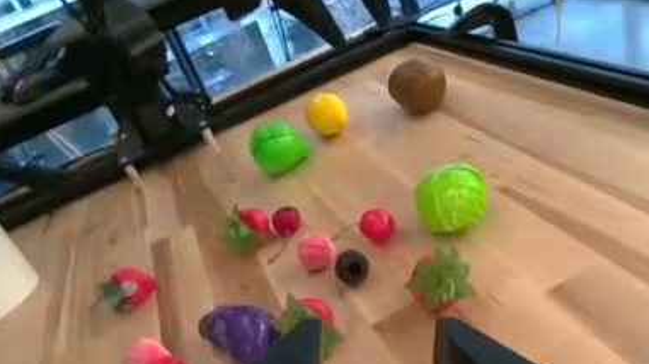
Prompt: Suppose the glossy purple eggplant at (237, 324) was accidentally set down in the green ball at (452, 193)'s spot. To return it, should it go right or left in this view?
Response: left

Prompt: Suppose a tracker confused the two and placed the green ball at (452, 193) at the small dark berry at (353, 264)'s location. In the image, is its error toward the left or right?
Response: left

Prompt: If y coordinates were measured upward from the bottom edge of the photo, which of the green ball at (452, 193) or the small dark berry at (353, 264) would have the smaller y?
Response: the small dark berry

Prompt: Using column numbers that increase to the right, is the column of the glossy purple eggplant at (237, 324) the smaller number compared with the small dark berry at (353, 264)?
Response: yes

